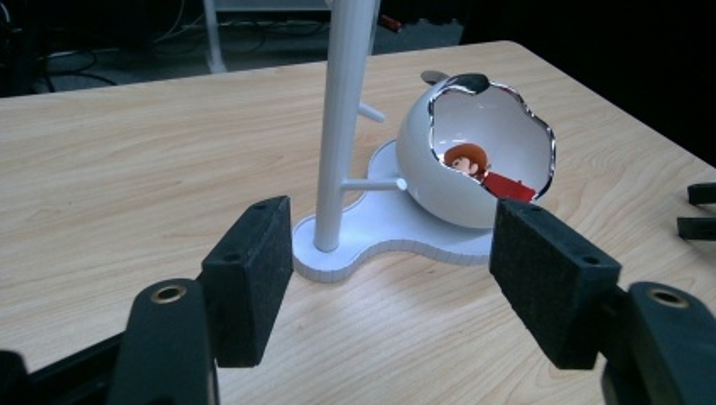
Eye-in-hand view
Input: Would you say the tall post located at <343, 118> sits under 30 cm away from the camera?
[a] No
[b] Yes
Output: b
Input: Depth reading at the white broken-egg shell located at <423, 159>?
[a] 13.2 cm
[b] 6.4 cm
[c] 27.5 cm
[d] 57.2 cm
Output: c
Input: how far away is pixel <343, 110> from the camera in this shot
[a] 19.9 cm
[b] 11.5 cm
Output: a
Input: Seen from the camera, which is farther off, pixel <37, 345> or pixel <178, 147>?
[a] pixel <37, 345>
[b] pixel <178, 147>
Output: b
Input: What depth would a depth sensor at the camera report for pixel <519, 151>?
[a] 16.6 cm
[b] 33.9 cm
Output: b
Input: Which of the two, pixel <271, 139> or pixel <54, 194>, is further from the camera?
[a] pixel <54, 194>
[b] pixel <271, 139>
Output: b
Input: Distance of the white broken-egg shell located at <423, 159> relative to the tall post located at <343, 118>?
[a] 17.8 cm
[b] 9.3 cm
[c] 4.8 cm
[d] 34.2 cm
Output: b
